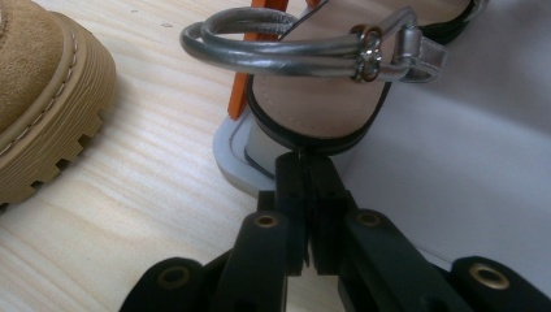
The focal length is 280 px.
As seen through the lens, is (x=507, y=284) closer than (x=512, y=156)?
Yes

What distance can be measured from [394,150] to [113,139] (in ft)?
0.530

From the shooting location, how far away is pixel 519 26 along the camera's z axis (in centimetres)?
19.4

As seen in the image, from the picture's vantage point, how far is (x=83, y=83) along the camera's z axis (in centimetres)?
14.5

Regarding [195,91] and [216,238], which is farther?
[195,91]

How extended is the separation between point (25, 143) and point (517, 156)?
0.249 metres

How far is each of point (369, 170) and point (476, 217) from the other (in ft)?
0.179

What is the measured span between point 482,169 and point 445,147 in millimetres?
21

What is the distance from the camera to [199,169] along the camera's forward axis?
0.523 ft

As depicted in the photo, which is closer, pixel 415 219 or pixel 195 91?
pixel 415 219

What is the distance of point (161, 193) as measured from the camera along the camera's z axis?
15.4cm

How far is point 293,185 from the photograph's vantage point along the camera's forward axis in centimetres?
8.2

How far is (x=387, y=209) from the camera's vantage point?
0.457 feet

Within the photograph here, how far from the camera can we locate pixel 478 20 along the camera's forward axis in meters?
0.197

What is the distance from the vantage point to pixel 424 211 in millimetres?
139

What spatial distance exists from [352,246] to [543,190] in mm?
141

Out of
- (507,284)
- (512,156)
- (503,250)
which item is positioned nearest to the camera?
(507,284)

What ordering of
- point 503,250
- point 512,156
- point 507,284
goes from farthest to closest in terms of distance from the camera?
point 512,156 → point 503,250 → point 507,284

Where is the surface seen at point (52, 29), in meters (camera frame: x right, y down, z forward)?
(-0.110, -0.063, 0.139)

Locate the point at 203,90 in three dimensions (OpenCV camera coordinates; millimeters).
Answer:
(-46, -42, 183)

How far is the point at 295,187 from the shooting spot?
3.18 inches

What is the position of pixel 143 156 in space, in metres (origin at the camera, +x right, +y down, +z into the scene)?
(-0.076, 0.001, 0.163)

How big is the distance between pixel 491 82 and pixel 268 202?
17.0cm
